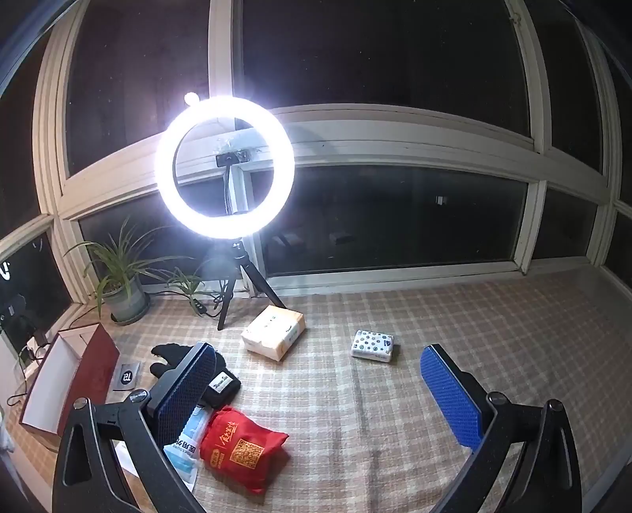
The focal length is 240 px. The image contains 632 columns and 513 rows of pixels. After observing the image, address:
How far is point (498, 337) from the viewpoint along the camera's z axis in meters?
0.430

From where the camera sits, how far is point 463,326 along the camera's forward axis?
0.483m

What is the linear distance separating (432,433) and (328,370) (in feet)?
0.718

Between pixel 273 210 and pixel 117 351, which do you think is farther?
pixel 117 351

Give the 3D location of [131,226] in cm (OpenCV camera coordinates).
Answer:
(-54.2, -14.3, 55.1)

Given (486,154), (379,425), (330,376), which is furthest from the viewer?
(486,154)

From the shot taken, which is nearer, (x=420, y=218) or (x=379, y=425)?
(x=379, y=425)

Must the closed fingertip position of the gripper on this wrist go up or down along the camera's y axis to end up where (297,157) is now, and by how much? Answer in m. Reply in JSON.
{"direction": "up", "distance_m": 0.288}

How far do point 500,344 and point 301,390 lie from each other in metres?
0.436

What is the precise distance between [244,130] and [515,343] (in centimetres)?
75.4

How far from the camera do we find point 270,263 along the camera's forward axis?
646mm

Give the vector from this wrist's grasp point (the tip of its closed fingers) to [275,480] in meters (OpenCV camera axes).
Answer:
(-0.059, 0.246, 0.115)

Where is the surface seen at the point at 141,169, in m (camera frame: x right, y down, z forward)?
(-0.462, -0.279, 0.473)

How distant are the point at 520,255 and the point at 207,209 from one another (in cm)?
96.9

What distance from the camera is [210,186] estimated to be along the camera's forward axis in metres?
0.510

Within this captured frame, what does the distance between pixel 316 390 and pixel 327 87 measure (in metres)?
0.612

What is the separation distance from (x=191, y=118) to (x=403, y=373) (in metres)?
0.579

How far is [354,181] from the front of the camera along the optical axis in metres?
0.550

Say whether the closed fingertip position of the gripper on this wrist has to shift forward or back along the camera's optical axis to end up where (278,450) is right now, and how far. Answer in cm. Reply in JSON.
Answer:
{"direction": "forward", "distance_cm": 15.9}

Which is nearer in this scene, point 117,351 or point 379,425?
point 379,425

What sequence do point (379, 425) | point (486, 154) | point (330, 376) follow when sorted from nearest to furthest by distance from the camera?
point (379, 425), point (330, 376), point (486, 154)

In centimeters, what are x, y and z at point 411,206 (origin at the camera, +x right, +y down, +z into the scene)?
(24.2, -17.8, 57.8)

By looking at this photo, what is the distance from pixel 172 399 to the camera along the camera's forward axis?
0.219 ft

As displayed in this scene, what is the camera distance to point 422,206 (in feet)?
1.899

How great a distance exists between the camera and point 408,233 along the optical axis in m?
0.613

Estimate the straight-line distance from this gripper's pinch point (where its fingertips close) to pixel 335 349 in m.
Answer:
0.356

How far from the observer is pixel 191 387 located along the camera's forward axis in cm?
8.1
